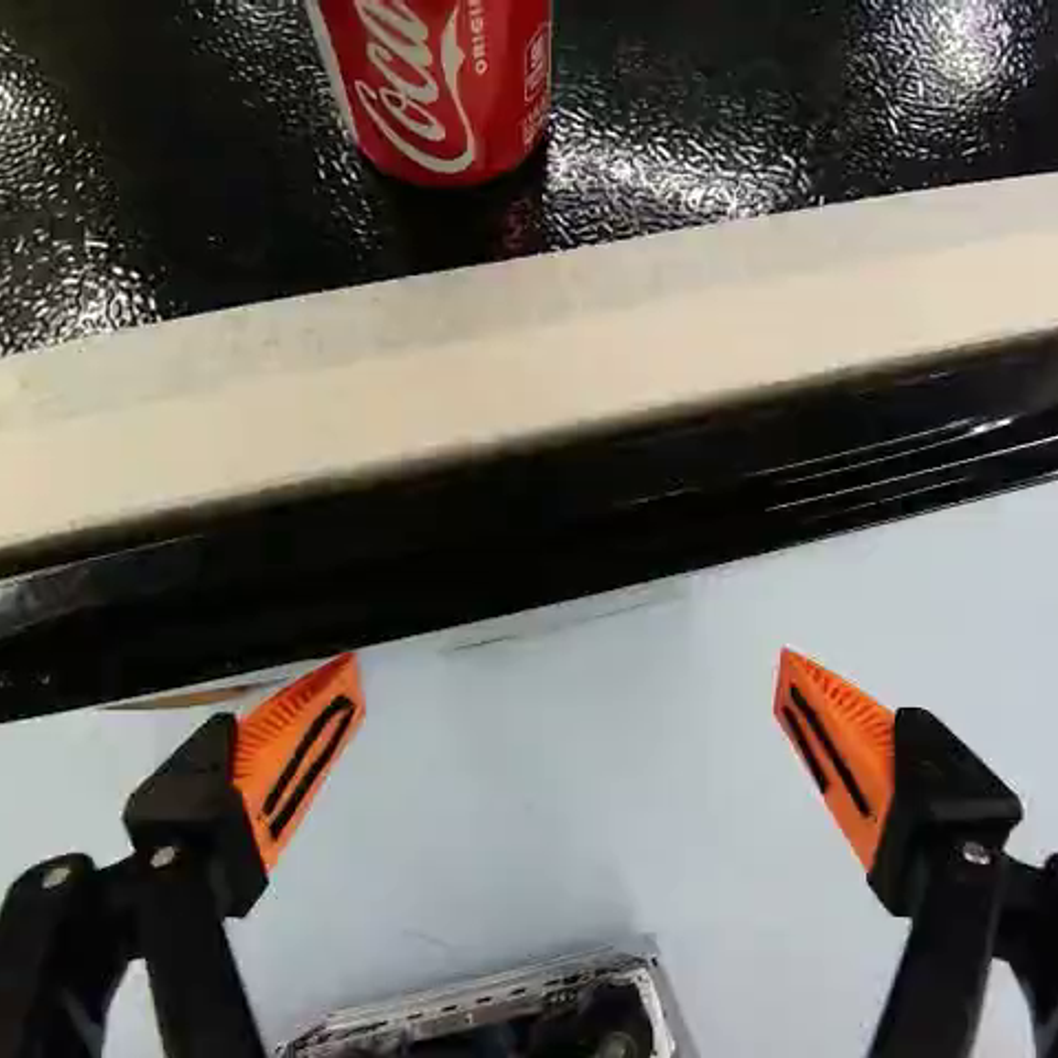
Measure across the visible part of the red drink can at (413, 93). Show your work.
Real size ≈ 5.5 cm
Opposite edges: (336, 93), (549, 93)
Size in pixels = 549 − 336 = 213 px
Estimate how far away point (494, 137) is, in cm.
13.9
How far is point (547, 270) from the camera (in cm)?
14.5
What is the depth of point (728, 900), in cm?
85.9
